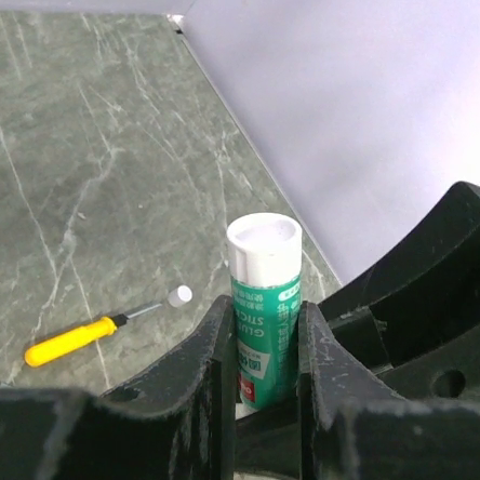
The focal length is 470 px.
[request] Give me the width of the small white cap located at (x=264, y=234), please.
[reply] Approx. 1.8 centimetres
